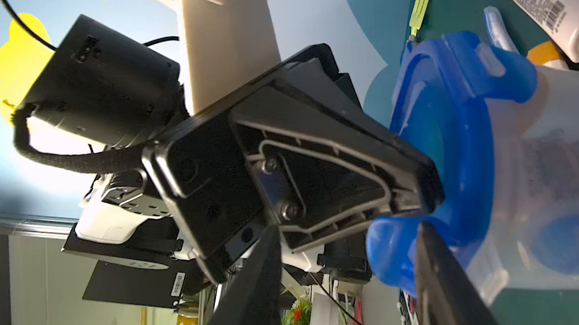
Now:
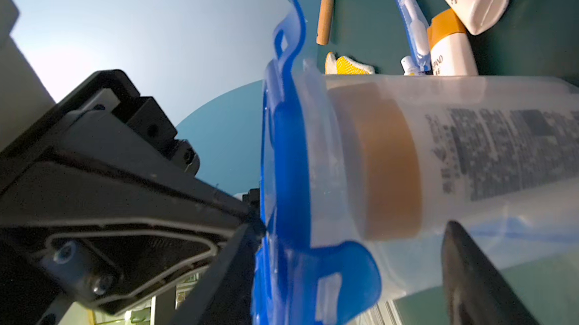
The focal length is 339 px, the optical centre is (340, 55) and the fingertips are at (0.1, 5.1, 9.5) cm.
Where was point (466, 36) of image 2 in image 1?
[566, 63]
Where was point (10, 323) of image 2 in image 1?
[227, 216]
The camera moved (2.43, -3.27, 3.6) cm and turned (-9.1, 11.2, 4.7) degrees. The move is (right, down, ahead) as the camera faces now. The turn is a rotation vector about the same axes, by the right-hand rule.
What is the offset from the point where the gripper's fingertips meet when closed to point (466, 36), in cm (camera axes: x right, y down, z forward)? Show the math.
In image 1: (566, 63)
Lens distortion: small
With the camera's turn undone = (566, 63) rotated by (9.1, -11.2, -4.7) degrees = (480, -4)
Parallax in y = -4 − 36 = -40 px
Pixels from centre = -4 − 55 = -59 px
Depth = (focal length × move down − pixels from centre × move ahead) ÷ parallax = (339 × (-3.27) − (-59) × 3.6) ÷ (-40) = (-1108.53 − (-212.4)) ÷ (-40) = -896.13 ÷ (-40) = 22.4 cm
Right of the camera = (x − centre x) × depth ÷ focal length = (466 − 340) × 22.4 ÷ 339 = 8.3 cm
Down from the camera = (y − centre y) × depth ÷ focal length = (36 − 55) × 22.4 ÷ 339 = -1.3 cm
From the fingertips = (right, down, depth) − fingertips = (8.3, -1.3, 22.4) − (0.1, 5.1, 9.5) = (8.2, -6.4, 12.9) cm
Between the fingers? no
